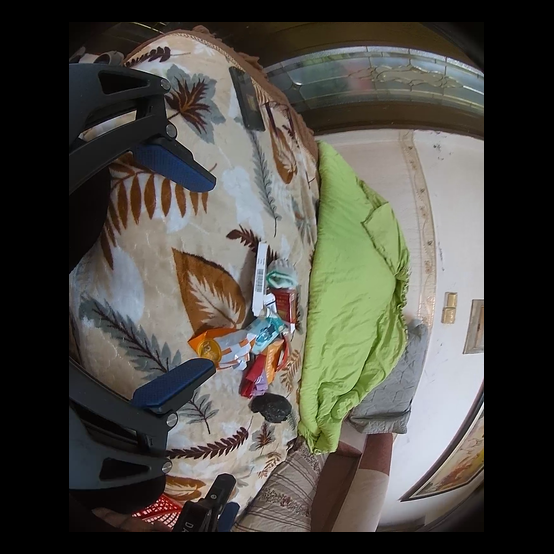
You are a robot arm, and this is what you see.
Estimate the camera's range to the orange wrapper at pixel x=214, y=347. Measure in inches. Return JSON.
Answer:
{"result_in": 8.4}
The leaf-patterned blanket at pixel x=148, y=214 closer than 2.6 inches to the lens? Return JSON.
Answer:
{"result": false}
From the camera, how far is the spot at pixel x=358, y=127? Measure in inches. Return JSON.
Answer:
{"result_in": 31.5}
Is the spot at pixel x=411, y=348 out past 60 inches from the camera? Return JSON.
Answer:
{"result": false}
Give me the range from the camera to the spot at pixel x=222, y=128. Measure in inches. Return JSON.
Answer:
{"result_in": 9.0}
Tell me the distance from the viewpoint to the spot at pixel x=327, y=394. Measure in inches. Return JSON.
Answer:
{"result_in": 26.2}
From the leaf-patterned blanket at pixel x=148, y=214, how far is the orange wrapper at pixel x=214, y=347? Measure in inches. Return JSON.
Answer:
{"result_in": 6.6}
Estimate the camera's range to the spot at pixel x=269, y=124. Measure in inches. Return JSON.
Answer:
{"result_in": 13.7}
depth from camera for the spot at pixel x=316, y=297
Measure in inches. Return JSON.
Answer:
{"result_in": 23.9}
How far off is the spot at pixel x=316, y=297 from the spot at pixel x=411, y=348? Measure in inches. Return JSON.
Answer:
{"result_in": 24.2}
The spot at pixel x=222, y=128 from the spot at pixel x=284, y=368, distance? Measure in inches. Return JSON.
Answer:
{"result_in": 21.6}
